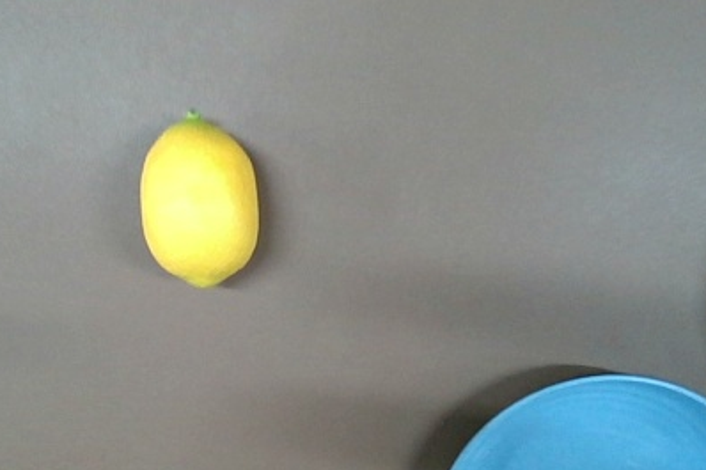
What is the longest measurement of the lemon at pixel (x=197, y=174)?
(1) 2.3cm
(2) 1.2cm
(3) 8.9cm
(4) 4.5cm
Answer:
(3)
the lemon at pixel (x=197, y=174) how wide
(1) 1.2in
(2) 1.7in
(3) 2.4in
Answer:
(3)
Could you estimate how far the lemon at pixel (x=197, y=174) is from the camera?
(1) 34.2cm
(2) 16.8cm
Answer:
(1)
